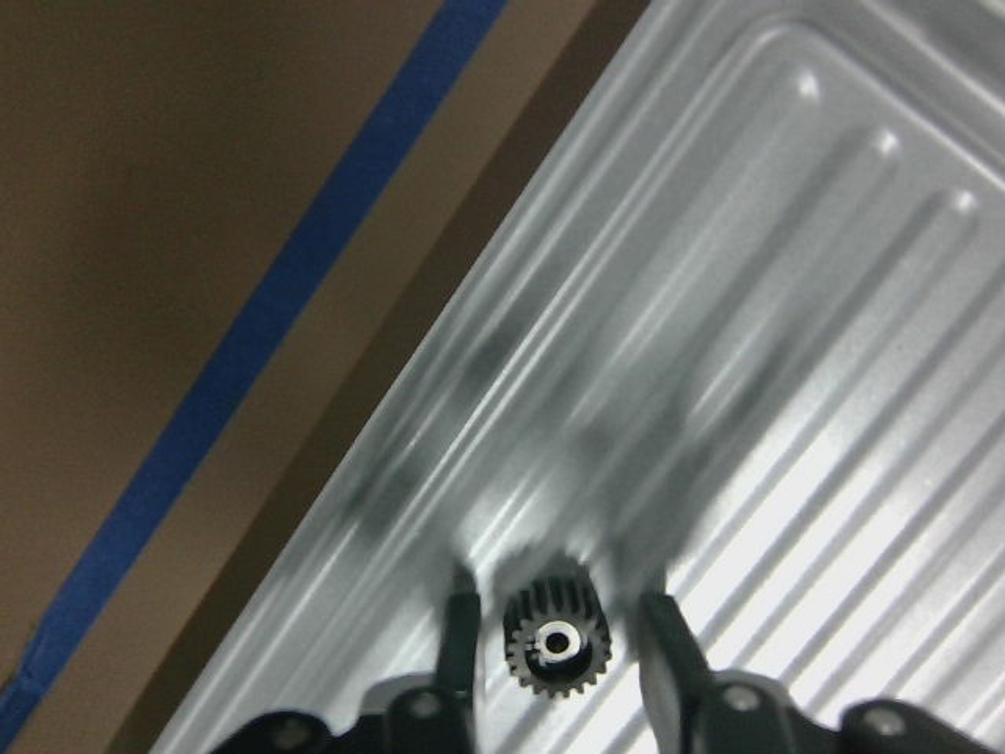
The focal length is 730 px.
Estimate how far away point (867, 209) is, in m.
0.14
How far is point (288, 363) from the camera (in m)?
0.15
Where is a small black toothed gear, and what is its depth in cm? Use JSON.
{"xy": [556, 629], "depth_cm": 14.3}
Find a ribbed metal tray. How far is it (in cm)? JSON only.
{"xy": [710, 373], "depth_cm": 14.4}
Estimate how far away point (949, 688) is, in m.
0.15
